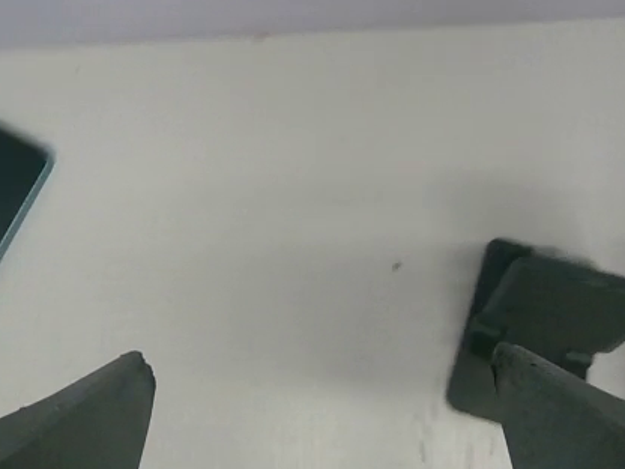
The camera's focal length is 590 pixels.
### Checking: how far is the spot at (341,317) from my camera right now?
0.381 m

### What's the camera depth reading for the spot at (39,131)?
0.436 m

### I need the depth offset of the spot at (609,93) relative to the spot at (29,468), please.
0.302 m

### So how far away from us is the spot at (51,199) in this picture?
0.425 m

